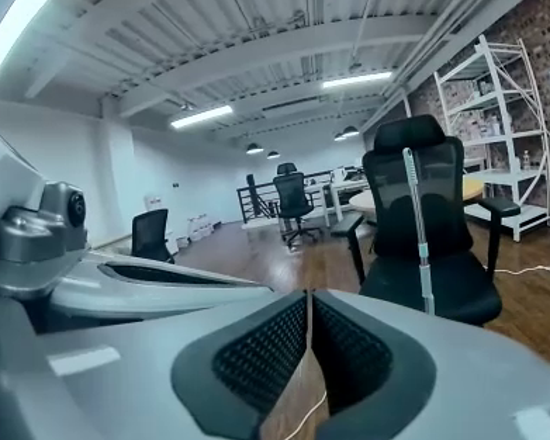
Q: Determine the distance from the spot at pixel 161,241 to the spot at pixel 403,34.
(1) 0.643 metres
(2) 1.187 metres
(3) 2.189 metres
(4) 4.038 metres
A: (4)
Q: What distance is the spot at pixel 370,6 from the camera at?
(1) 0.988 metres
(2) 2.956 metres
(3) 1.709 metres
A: (3)
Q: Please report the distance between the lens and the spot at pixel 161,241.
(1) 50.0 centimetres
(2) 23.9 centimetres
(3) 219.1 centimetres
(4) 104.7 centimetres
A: (3)
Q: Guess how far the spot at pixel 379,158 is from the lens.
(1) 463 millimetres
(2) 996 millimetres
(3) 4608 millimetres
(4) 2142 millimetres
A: (2)
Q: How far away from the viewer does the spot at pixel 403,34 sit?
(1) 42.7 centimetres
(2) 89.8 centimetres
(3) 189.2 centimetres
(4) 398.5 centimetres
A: (3)
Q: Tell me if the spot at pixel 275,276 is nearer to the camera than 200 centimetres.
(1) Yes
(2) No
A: (2)
